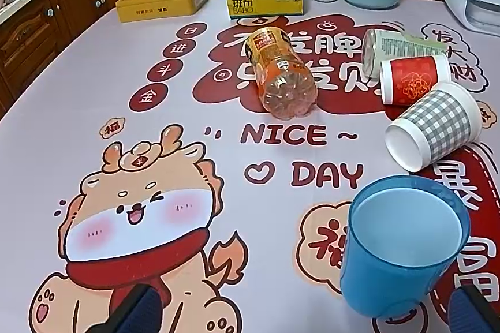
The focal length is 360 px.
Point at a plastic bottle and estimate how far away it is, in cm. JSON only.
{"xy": [278, 78], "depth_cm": 35.4}
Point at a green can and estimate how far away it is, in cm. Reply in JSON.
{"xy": [396, 46], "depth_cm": 40.0}
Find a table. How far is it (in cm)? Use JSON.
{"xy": [15, 202], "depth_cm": 32.6}
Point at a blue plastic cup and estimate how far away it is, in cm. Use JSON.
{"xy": [399, 249], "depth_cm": 18.4}
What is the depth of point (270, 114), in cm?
40.3
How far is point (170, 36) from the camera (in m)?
0.556
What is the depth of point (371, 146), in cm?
36.7
